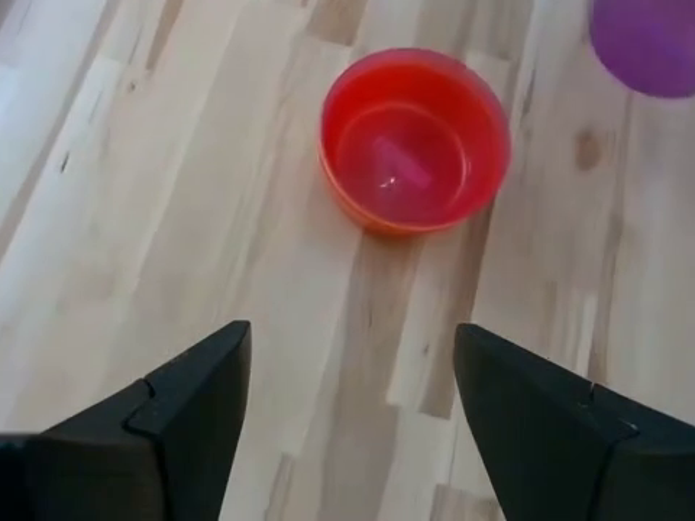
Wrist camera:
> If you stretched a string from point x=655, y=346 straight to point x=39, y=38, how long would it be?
approx. 49.2 centimetres
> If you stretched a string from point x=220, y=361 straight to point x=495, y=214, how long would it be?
approx. 29.9 centimetres
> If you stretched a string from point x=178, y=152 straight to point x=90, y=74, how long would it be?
approx. 8.8 centimetres
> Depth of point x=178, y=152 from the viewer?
approx. 32.0 centimetres
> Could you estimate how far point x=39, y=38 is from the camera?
approx. 32.3 centimetres
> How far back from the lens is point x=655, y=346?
approx. 34.2 centimetres
